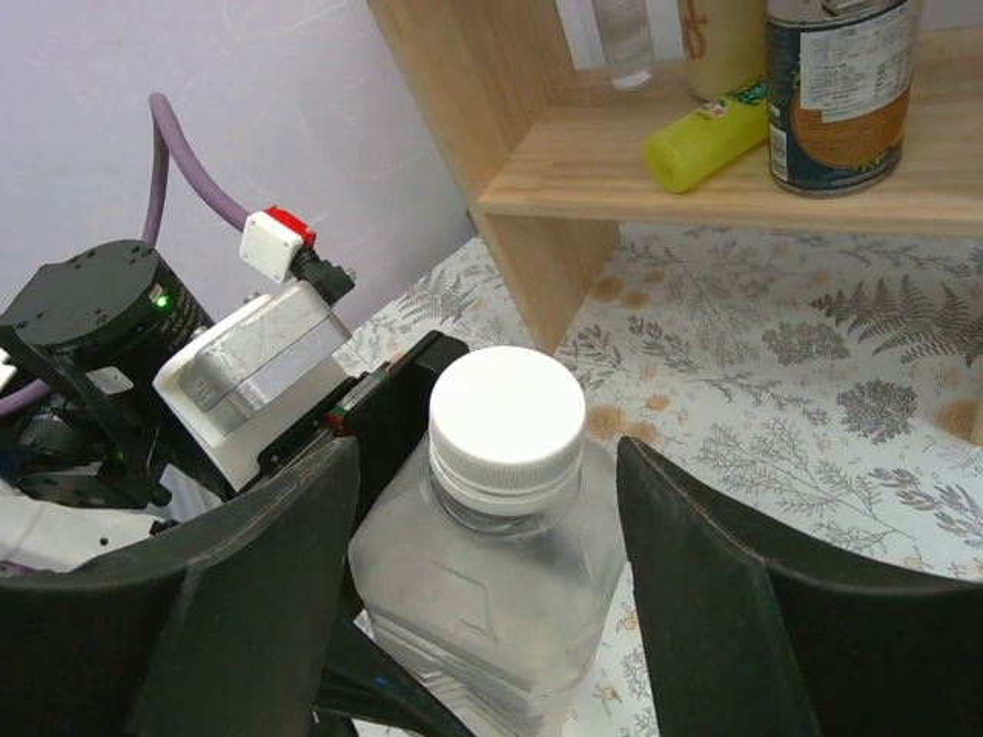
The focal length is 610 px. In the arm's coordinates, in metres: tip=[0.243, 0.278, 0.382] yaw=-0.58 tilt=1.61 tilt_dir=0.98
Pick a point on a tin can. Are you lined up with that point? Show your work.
Tin can: pixel (840, 54)
Going straight down, the gripper lands at: (486, 452)
Offset right in the picture ≈ 0.167 m
Offset up in the picture ≈ 0.235 m
Picture right, in the arm's axes = (cos(yaw), sin(yaw)) = (cos(-0.58), sin(-0.58)) = (0.836, -0.548)
Picture up, in the arm's axes = (-sin(yaw), cos(yaw)) = (0.548, 0.836)
Move = offset right * picture right + offset up * picture up = 0.167 * (0.836, -0.548) + 0.235 * (0.548, 0.836) = (0.268, 0.105) m
Target = tip + move = (0.243, 0.278) + (0.268, 0.105) = (0.511, 0.383) m
Length of the move = sqrt(0.268^2 + 0.105^2) = 0.288 m
Lined up (within 0.02 m)? 0.288 >= 0.02, so no
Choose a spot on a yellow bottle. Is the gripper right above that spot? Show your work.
Yellow bottle: pixel (698, 145)
Going straight down, the gripper lands at: (486, 452)
Offset right in the picture ≈ 0.102 m
Offset up in the picture ≈ 0.293 m
Picture right, in the arm's axes = (cos(yaw), sin(yaw)) = (cos(-0.58), sin(-0.58)) = (0.836, -0.548)
Picture up, in the arm's axes = (-sin(yaw), cos(yaw)) = (0.548, 0.836)
Move = offset right * picture right + offset up * picture up = 0.102 * (0.836, -0.548) + 0.293 * (0.548, 0.836) = (0.246, 0.189) m
Target = tip + move = (0.243, 0.278) + (0.246, 0.189) = (0.489, 0.467) m
Length of the move = sqrt(0.246^2 + 0.189^2) = 0.310 m
Lined up (within 0.02 m)? 0.310 >= 0.02, so no
